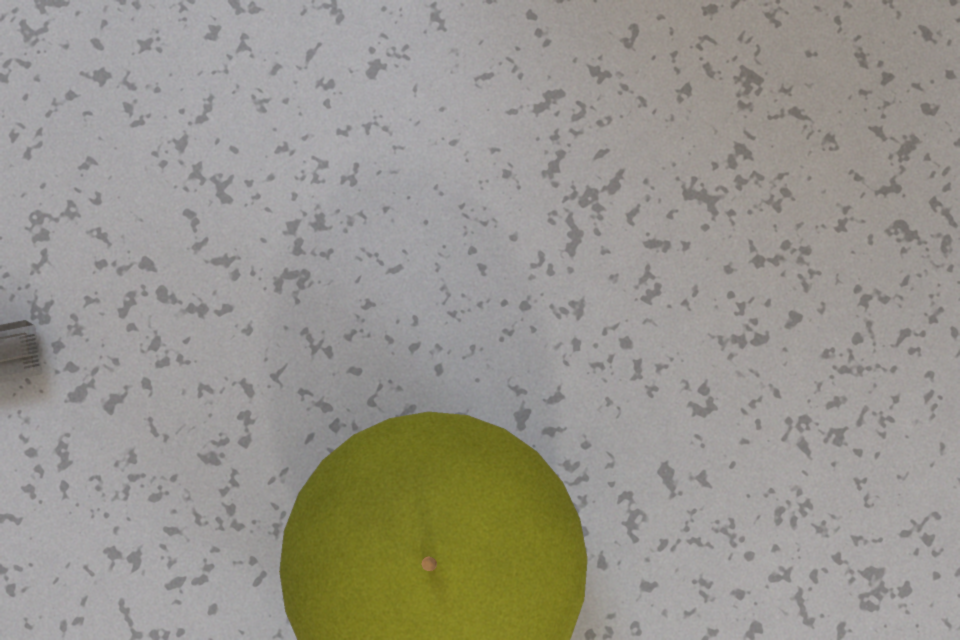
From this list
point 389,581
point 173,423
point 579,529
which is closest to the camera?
point 389,581

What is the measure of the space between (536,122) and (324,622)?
13.1 cm

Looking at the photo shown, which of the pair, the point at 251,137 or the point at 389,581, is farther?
the point at 251,137

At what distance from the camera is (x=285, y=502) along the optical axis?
32.4 cm

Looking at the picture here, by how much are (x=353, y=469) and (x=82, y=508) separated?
81 mm

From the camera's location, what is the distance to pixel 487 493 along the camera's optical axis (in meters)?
0.271

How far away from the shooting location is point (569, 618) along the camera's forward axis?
0.280 meters

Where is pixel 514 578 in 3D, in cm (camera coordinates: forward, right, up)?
(26.8, 0.6, -4.8)

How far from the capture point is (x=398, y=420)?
0.289m

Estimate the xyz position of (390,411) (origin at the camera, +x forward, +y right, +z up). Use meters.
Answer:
(0.328, -0.020, -0.021)

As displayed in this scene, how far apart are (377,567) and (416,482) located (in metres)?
0.017

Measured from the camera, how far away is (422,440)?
27.8 cm

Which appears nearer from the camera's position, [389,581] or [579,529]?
[389,581]

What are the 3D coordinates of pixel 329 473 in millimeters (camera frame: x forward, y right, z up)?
(281, -29, -30)

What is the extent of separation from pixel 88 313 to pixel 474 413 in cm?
9.2

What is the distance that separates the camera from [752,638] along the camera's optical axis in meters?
0.319

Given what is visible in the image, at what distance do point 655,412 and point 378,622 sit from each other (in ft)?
0.303

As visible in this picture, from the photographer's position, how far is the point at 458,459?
274 mm

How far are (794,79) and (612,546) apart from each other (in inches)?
4.67

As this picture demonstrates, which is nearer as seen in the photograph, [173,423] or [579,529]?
[579,529]

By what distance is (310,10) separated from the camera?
1.130 ft

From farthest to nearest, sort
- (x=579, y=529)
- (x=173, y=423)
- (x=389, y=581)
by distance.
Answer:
(x=173, y=423) > (x=579, y=529) > (x=389, y=581)

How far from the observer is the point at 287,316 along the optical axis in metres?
0.331
